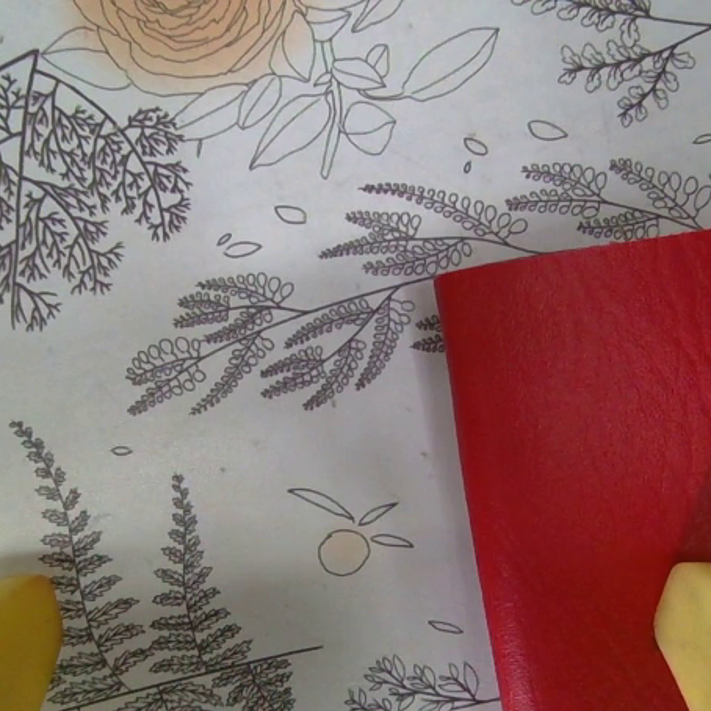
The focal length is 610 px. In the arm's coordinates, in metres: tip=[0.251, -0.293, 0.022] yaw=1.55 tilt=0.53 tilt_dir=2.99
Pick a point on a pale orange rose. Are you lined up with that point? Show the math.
Pale orange rose: pixel (196, 39)
Where the gripper would land: (357, 584)
Offset right in the image ≈ -0.027 m
Offset up in the image ≈ 0.094 m
Image right, in the arm's axes = (cos(yaw), sin(yaw)) = (cos(1.55), sin(1.55)) = (0.021, 1.000)
Image up, in the arm's axes = (-sin(yaw), cos(yaw)) = (-1.000, 0.021)
Move = offset right × image right + offset up × image up = -0.027 × (0.021, 1.000) + 0.094 × (-1.000, 0.021) = (-0.095, -0.025) m
New position = tip + move = (0.251, -0.293) + (-0.095, -0.025) = (0.156, -0.318) m
Length of the move = √((-0.095)² + (-0.025)²) = 0.098 m
Lined up (within 0.02 m)? 0.098 ≥ 0.02, so no
